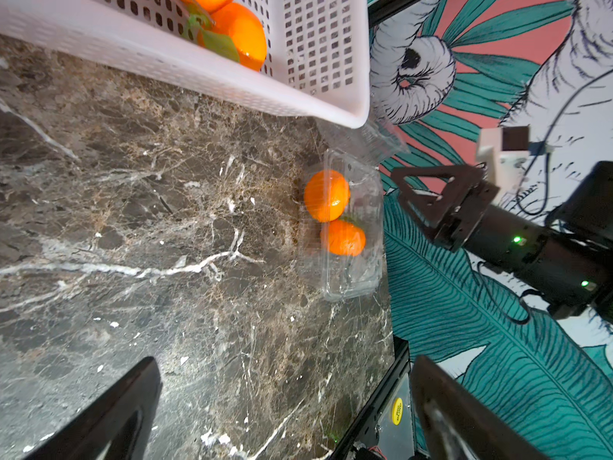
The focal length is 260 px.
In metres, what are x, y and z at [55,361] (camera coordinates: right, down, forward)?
(-0.167, 0.082, 0.157)

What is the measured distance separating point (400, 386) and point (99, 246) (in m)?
0.67

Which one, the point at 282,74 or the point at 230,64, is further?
the point at 282,74

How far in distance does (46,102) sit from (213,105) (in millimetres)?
131

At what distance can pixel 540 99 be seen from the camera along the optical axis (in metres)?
0.46

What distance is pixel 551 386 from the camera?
52.7 cm

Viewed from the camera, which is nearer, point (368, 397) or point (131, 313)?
point (131, 313)

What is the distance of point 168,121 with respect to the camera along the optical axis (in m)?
0.21

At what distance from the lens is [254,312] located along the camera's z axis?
292mm

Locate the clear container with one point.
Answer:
(353, 275)

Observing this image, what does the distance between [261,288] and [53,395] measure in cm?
18.8

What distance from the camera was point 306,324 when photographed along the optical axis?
0.37m

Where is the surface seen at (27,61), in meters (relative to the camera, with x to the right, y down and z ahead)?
(-0.177, -0.100, 0.144)

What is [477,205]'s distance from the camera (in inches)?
10.71

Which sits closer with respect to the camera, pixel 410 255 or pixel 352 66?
pixel 352 66

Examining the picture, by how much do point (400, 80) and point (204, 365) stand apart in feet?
2.04

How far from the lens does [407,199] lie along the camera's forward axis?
297mm

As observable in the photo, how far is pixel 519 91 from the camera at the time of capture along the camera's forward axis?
0.47 meters
